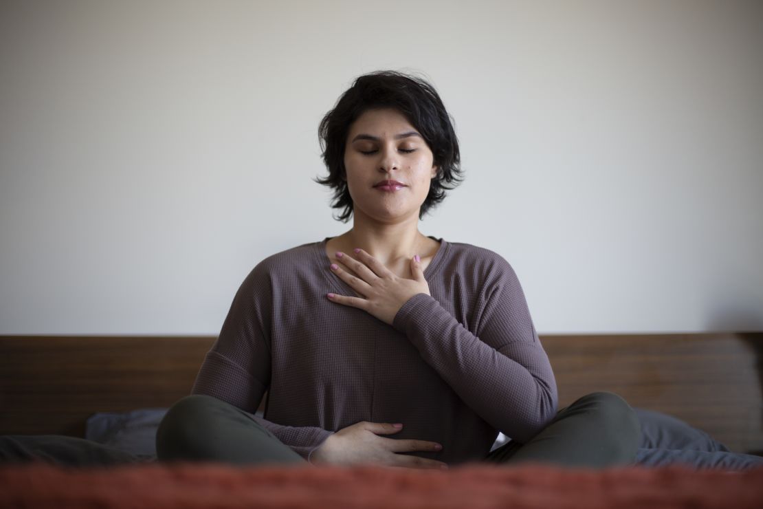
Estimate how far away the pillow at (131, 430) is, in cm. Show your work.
Edges: (84, 434), (156, 434)
Real size ≈ 21.3 cm
Size in the image = 156 - 84 = 72 px
Focal length ≈ 650 px
Depth = focal length * real size / size in the image = 650 * 21.3 / 72 = 192.3 cm
